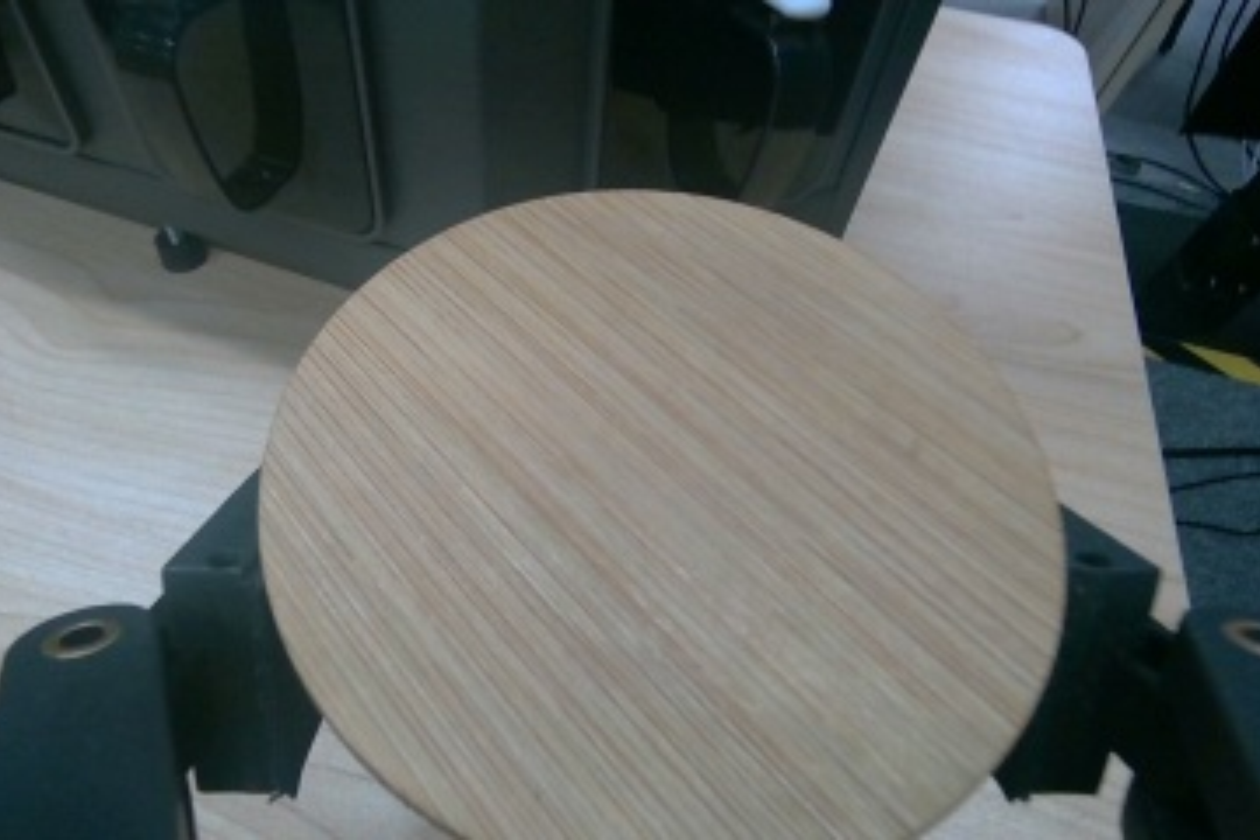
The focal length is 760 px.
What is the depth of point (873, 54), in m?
0.201
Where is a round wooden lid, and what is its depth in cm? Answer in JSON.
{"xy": [663, 537], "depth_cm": 6.8}
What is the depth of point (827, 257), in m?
0.084
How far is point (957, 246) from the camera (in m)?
0.283
